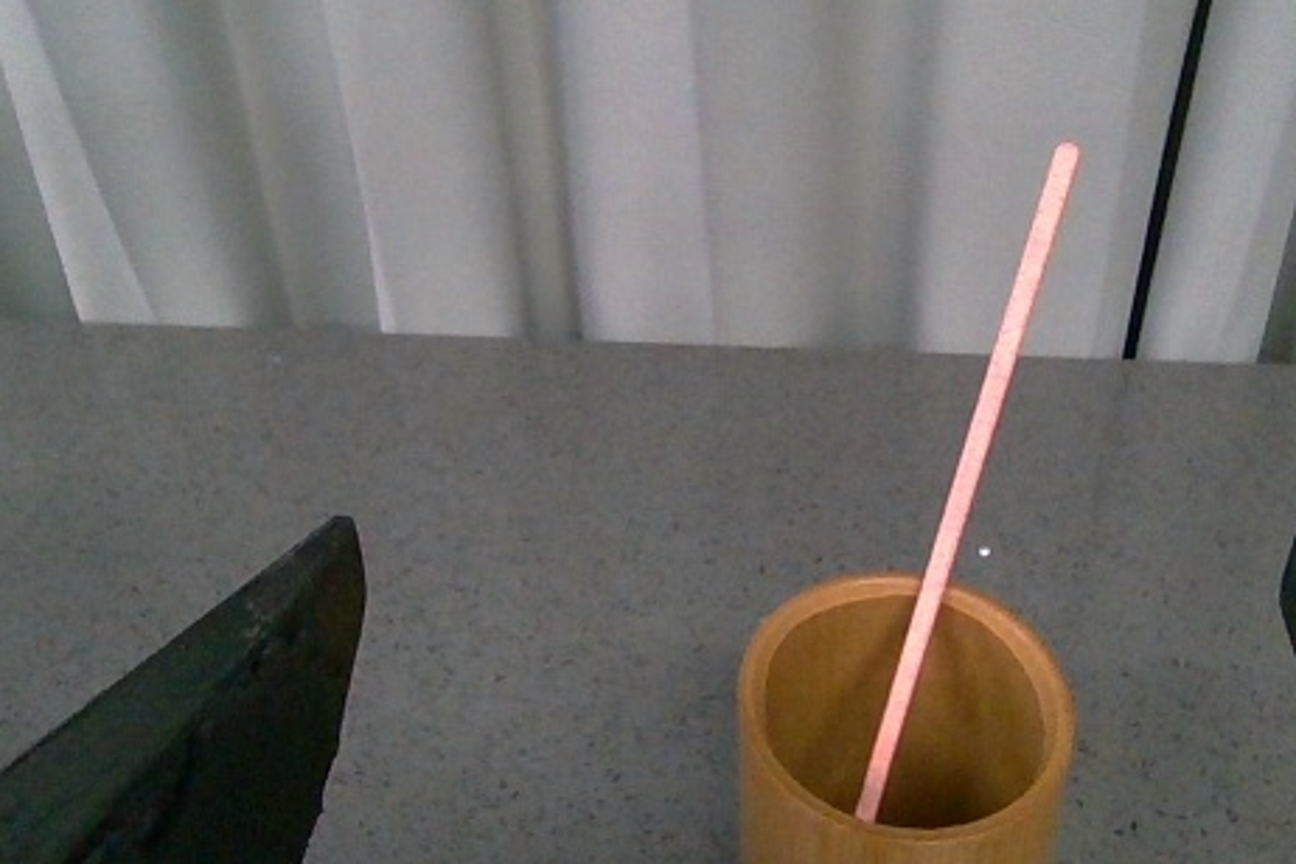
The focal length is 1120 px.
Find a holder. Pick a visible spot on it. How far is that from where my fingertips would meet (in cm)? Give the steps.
Where the fingertips would meet: at (798, 550), depth ≈ 10.0 cm
Holder: at (904, 806), depth ≈ 33.0 cm
Ahead = object depth - fingertip depth = 33.0 - 10.0 = 23.0 cm
Right of the fingertips ≈ 5.0 cm
Down from the fingertips ≈ 12.8 cm
Total distance = √(ahead² + right² + down²) = √(23.0² + 5.0² + 12.8²) = 26.8 cm
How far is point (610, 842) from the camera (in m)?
0.38
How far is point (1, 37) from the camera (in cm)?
58.2
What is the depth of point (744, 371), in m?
0.63
